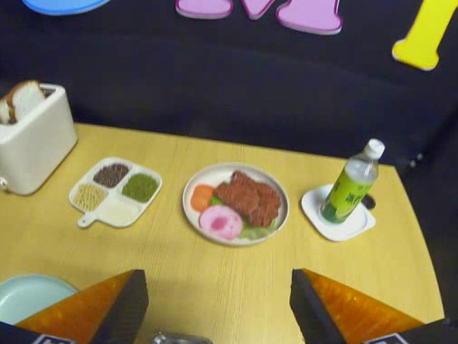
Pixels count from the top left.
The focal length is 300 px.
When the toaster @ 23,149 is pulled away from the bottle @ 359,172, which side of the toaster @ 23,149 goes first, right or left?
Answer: left
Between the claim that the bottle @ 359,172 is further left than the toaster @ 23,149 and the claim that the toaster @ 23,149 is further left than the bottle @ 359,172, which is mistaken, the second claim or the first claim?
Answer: the first claim
